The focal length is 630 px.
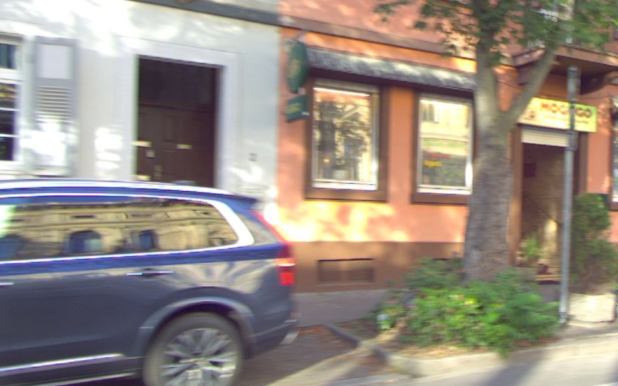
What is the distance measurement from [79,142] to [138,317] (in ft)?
15.6

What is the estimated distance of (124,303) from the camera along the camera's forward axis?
5.04 metres

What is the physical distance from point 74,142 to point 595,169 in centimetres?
986

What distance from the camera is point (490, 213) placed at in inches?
289

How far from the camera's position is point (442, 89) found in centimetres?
1103

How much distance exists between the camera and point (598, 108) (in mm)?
12597

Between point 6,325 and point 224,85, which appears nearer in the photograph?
point 6,325

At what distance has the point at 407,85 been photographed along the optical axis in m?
10.8

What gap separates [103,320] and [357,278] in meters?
6.24

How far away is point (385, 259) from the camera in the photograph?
426 inches

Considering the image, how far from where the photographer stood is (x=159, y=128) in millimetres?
11575

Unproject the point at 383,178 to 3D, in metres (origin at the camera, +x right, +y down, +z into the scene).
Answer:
(1.30, -0.25, 10.77)

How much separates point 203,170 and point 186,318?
6764 millimetres

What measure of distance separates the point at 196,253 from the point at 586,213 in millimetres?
5214

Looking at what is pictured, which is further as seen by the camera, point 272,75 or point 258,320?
point 272,75

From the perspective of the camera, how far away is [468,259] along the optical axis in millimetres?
7412

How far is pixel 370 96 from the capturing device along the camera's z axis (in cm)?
1117

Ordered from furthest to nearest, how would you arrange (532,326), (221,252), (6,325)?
(532,326) > (221,252) > (6,325)

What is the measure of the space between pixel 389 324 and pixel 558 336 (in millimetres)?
2093

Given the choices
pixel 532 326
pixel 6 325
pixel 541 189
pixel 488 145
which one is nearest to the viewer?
pixel 6 325

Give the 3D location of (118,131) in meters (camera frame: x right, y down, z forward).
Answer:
(-2.62, -0.82, 9.37)

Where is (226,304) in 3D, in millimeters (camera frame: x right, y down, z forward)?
(-670, 901, 5372)

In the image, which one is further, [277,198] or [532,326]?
[277,198]
